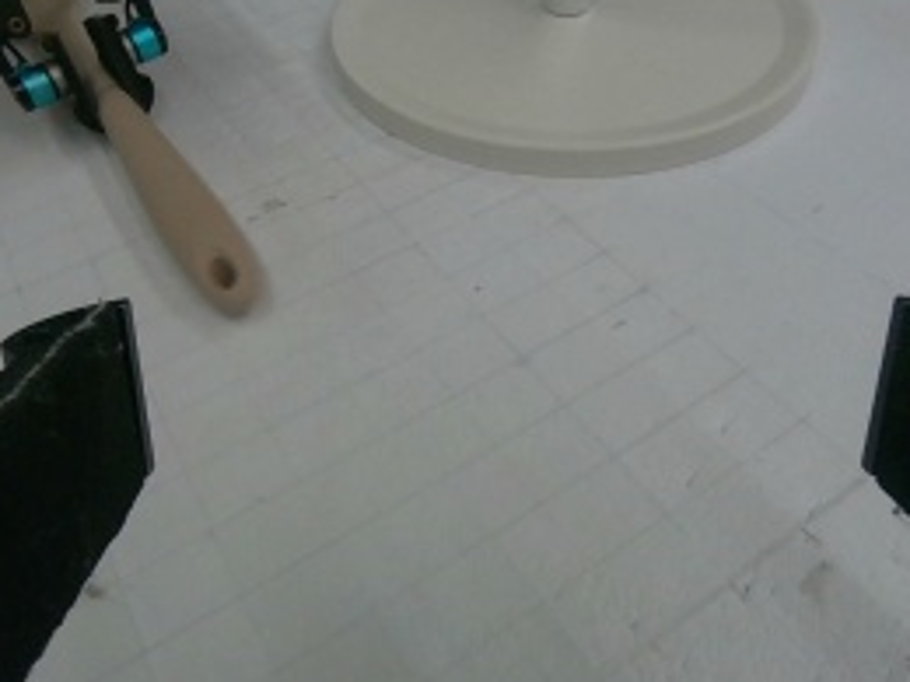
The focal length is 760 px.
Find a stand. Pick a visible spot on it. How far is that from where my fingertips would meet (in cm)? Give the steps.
Where the fingertips would meet: at (482, 340), depth ≈ 11.2 cm
Stand: at (733, 71), depth ≈ 29.3 cm
Ahead = object depth - fingertip depth = 29.3 - 11.2 = 18.1 cm
Right of the fingertips ≈ 11.1 cm
Down from the fingertips ≈ -9.3 cm
Distance = √(ahead² + right² + down²) = √(18.1² + 11.1² + (-9.3)²) = 23.2 cm
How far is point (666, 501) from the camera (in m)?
0.185
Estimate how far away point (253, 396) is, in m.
0.215
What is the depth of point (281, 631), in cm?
16.9
